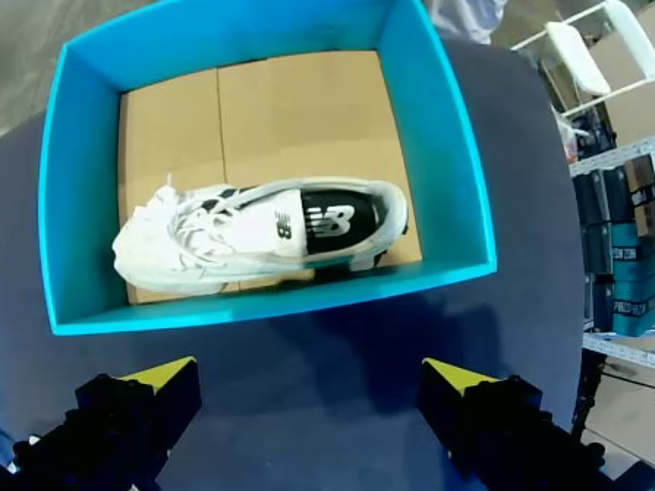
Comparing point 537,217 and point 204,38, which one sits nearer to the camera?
point 204,38

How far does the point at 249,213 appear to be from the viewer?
0.241 metres

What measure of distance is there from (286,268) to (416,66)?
0.235m

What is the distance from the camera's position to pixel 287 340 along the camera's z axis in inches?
13.15

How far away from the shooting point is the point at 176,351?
32.0cm

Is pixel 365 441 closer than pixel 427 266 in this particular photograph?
No

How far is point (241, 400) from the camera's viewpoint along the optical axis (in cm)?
32.5

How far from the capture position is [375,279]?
9.44 inches

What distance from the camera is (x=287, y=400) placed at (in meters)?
0.331

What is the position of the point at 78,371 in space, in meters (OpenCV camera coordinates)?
(-0.348, 0.177, 0.301)

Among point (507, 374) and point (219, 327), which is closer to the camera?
point (219, 327)

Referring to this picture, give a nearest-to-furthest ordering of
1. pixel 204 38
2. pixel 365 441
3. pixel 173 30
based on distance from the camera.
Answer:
pixel 173 30 < pixel 204 38 < pixel 365 441

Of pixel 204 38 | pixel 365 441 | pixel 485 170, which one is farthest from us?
pixel 485 170

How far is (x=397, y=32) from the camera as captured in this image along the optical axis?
0.912 feet

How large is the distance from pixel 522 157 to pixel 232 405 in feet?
1.705

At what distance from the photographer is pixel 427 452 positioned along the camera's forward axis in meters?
0.345

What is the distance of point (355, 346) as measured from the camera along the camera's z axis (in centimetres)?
34.2

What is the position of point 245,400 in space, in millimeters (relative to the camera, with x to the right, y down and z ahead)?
(-96, 185, 326)

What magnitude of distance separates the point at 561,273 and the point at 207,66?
0.587 metres

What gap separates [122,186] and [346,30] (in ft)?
1.099

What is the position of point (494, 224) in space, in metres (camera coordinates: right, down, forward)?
(0.222, -0.028, 0.367)

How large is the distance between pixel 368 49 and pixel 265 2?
164mm

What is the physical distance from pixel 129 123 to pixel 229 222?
0.779 feet
